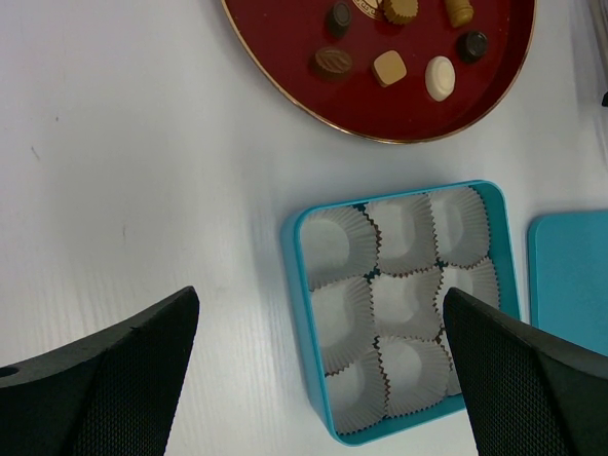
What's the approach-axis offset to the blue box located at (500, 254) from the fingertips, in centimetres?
around 14.2 cm
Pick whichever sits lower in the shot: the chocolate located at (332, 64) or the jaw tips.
the jaw tips
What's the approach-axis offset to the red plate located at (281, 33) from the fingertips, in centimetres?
around 26.4 cm
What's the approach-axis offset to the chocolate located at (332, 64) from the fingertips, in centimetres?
around 24.6 cm
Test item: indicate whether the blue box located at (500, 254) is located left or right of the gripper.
right
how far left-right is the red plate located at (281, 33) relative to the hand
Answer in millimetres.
33 mm left
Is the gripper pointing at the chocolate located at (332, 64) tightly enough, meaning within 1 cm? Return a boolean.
false
